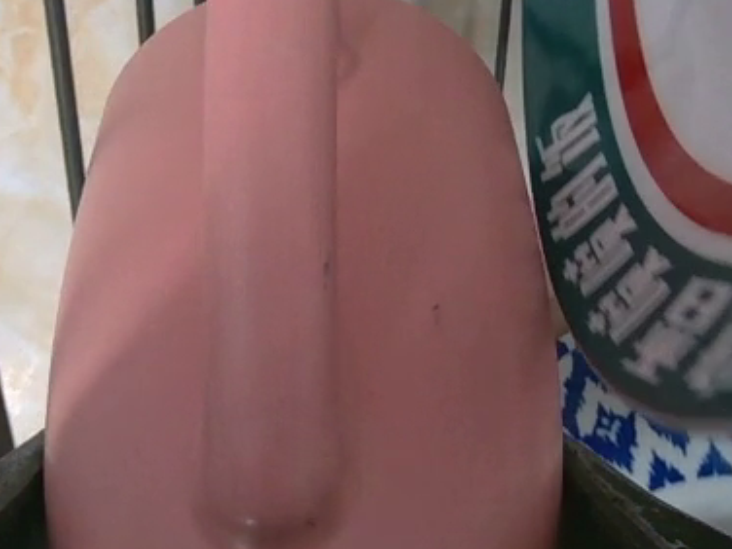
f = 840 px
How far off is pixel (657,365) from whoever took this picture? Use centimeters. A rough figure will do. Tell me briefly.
From where the picture was taken, pixel (657,365) is about 11 cm away.
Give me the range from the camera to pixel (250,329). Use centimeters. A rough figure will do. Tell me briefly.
The z-distance from the camera to pixel (250,329) is 8 cm.
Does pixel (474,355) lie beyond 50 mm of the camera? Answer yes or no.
Yes.
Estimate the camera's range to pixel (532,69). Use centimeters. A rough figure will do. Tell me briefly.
Pixel (532,69) sits 17 cm from the camera.
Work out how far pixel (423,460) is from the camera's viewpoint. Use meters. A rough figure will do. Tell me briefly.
The camera sees pixel (423,460) at a depth of 0.09 m.
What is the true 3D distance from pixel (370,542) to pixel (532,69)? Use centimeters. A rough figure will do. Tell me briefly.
The segment joining pixel (370,542) and pixel (532,69) has a length of 12 cm.
